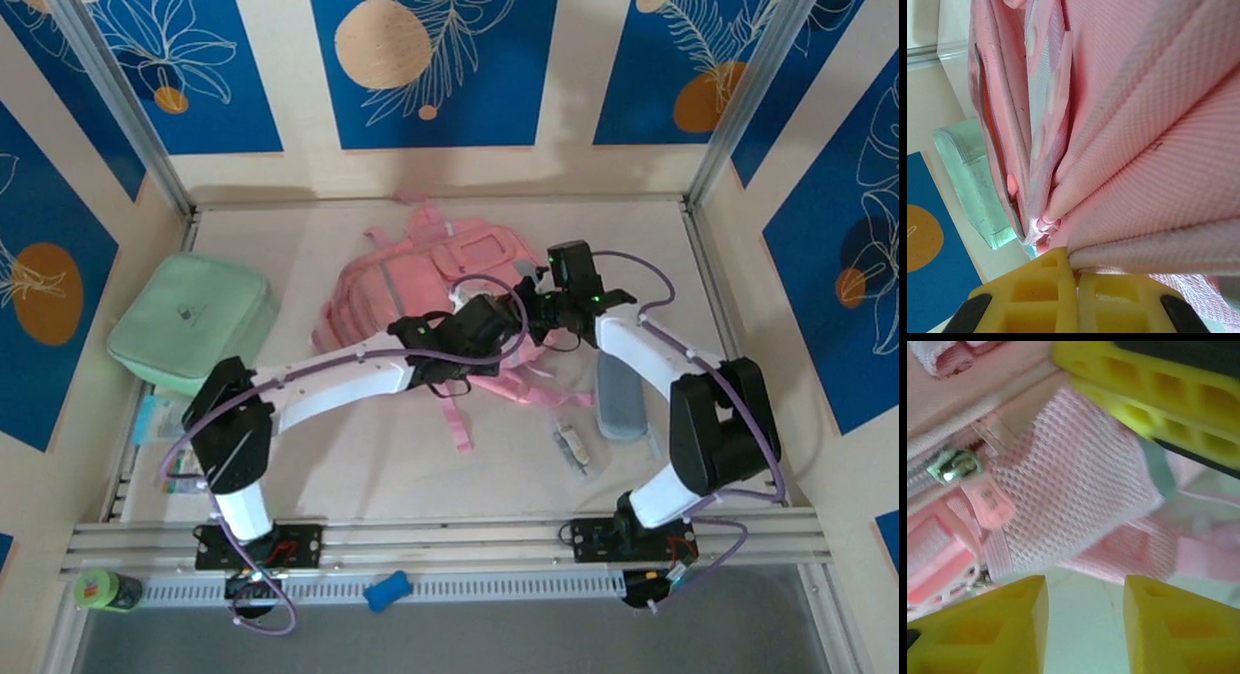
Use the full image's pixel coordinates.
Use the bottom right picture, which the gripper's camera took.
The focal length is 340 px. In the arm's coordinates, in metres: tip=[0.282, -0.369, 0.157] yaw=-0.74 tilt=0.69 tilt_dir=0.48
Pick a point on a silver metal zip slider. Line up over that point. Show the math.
Silver metal zip slider: at (955, 467)
Where the gripper would land: (1030, 560)
Error right in the image ≈ -0.037 m
Error up in the image ≈ 0.038 m
Image right, in the arm's axes = (cos(yaw), sin(yaw)) = (cos(-0.74), sin(-0.74)) = (0.738, -0.674)
Image up, in the arm's axes = (-sin(yaw), cos(yaw)) = (0.674, 0.738)
Move = error right · image right + error up · image up = -0.037 · (0.738, -0.674) + 0.038 · (0.674, 0.738) = (-0.002, 0.053) m
New position = tip + move = (0.282, -0.369) + (-0.002, 0.053) = (0.280, -0.316) m
Length of the move = √((-0.002)² + 0.053²) = 0.053 m
Lined up before the move (within 0.02 m)? 0.053 ≥ 0.02, so no
